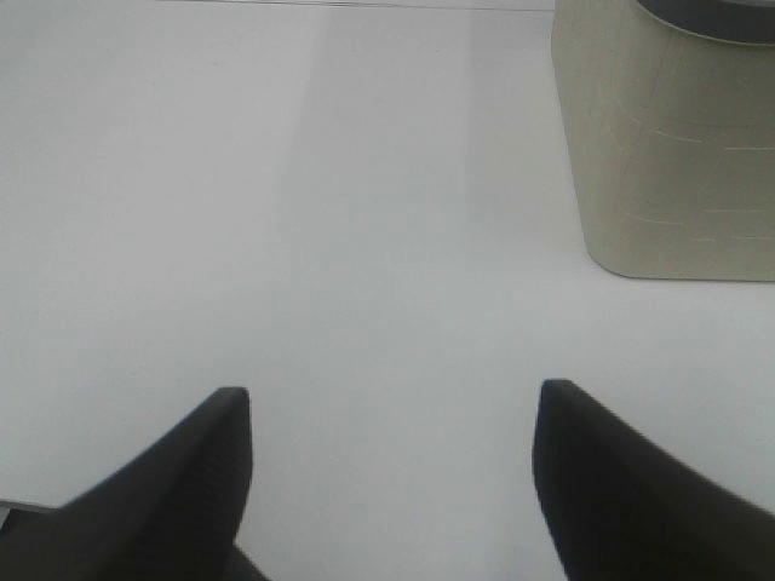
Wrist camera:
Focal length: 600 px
Operator: Does the robot need to move its hand up or down, as its camera sees things, to point at the rounded beige bin at x=666, y=145?
Robot: up
Operator: How far does the TCP still need to travel forward to reach the level of the rounded beige bin at x=666, y=145 in centimeters?
Robot: about 22.4 centimeters
Operator: how far left or right do the fingers have to go to be in line with the rounded beige bin at x=666, y=145
(Unit: centimeters)
Robot: 15.3 centimeters to the right
